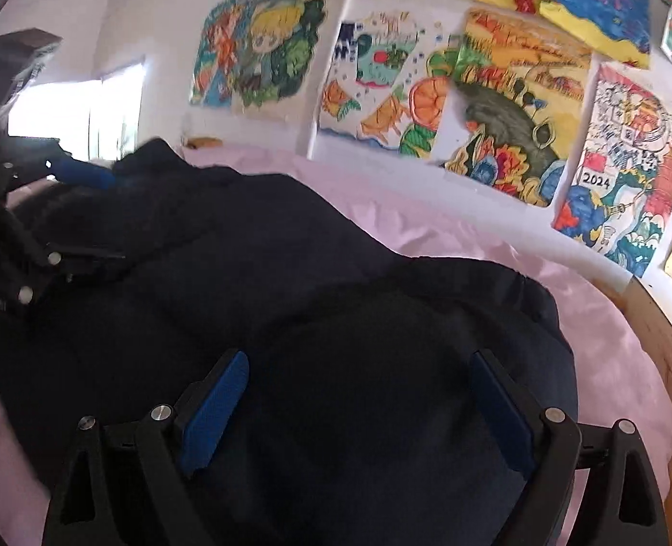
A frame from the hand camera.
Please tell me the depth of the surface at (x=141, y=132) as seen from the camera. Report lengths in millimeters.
1077

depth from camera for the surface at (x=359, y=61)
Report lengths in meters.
0.510

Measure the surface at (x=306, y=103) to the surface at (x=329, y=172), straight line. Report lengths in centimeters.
21.1

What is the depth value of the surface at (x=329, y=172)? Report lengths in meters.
0.556

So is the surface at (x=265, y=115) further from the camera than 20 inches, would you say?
Yes.

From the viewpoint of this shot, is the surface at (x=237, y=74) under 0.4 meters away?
No.

